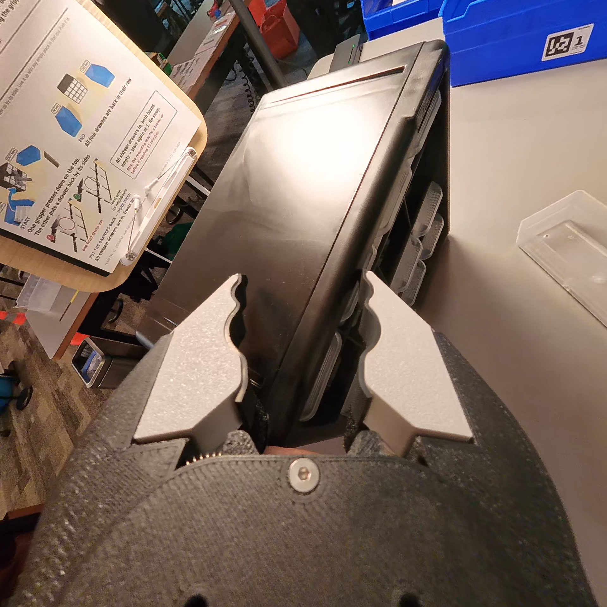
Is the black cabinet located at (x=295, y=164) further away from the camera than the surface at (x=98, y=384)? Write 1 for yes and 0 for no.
0
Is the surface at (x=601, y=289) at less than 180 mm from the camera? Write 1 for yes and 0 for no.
0
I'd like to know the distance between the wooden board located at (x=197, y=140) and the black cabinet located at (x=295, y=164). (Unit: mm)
I'd say 345 mm.
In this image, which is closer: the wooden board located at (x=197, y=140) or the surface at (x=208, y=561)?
It's the surface at (x=208, y=561).
